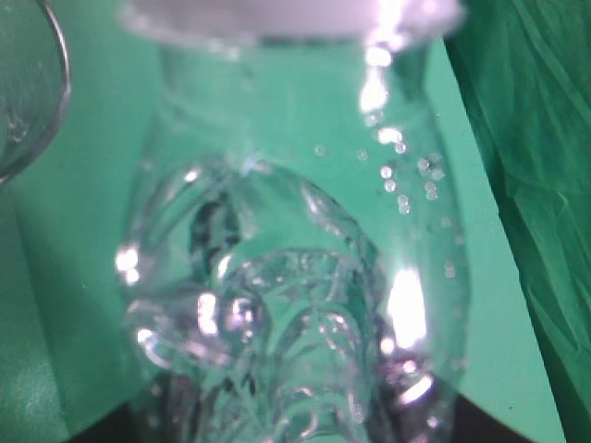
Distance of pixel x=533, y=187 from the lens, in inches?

14.9 in

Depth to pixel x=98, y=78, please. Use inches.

8.0 in

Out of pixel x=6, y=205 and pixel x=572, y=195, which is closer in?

pixel x=6, y=205

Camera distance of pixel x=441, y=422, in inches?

2.8 in

